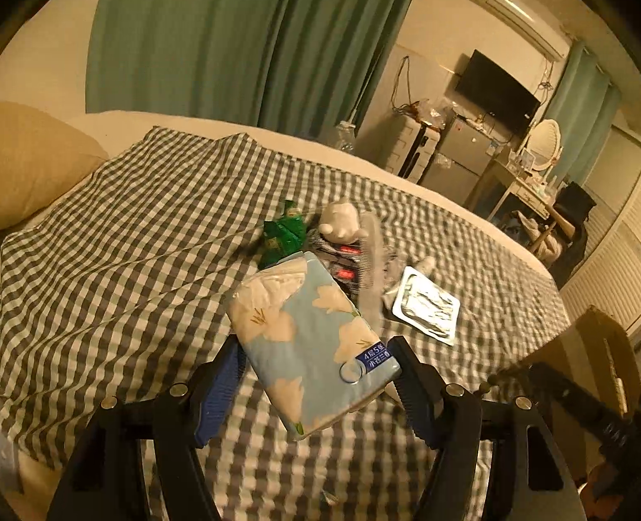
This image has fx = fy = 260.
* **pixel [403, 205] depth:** 17.4 in
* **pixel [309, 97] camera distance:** 71.1 in
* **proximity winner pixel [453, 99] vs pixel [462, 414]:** pixel [462, 414]
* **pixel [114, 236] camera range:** 9.5 in
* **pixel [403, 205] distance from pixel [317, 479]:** 16.8 in
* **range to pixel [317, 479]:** 5.7 in
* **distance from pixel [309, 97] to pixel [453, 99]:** 46.0 in
